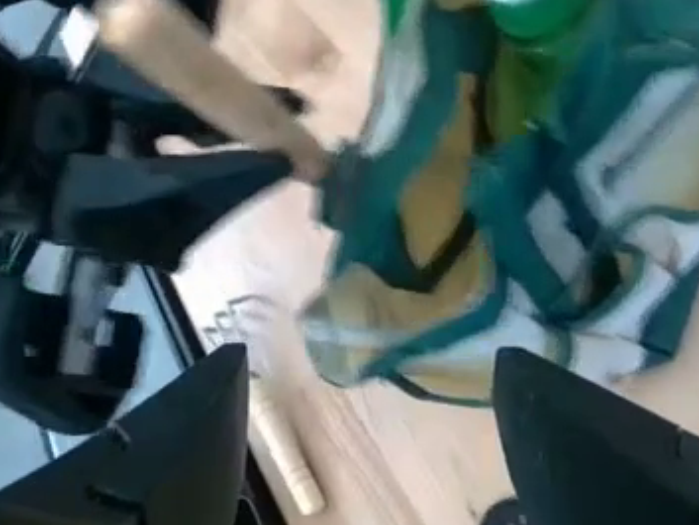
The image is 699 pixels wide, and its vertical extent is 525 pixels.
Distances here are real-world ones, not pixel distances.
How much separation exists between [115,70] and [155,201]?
0.178ft

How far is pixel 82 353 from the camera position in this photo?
22.6 centimetres

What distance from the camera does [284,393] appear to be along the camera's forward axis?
0.428 metres

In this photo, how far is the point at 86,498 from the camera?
5.7cm

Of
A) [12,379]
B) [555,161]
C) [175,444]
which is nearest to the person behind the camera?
[175,444]

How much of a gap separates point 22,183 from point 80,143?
2.4 cm

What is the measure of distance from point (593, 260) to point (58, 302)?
7.13 inches

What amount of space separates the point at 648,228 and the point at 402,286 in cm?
7.8

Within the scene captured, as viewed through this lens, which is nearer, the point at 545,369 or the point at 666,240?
the point at 545,369

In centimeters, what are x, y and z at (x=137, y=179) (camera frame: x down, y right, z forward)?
(-2.7, -7.0, 20.7)

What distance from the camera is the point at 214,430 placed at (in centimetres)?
8.1

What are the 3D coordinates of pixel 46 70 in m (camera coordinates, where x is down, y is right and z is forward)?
(-0.071, -0.111, 0.230)

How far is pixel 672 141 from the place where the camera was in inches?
7.44

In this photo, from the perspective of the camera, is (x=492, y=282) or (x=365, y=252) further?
(x=365, y=252)

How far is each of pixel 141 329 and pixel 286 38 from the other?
0.296 m

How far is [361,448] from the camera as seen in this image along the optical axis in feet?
1.252

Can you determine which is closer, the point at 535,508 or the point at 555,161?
the point at 535,508

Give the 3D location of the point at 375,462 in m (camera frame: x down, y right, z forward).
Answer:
(0.116, 0.015, 0.374)

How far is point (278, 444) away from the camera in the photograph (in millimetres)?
404

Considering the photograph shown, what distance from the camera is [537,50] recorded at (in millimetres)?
207

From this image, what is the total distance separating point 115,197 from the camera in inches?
8.10

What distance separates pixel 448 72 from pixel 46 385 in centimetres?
17.3

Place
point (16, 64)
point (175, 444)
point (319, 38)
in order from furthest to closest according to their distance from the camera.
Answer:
1. point (319, 38)
2. point (16, 64)
3. point (175, 444)
